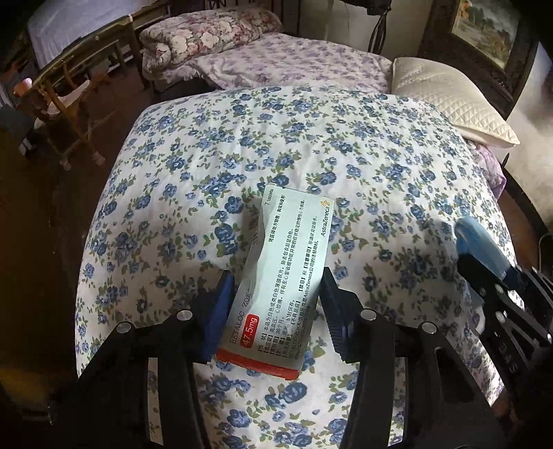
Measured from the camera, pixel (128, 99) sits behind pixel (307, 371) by 43 inches.
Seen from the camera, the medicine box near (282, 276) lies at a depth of 4 inches.
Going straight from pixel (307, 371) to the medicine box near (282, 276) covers 3 inches.
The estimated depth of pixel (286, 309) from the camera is 4 inches.
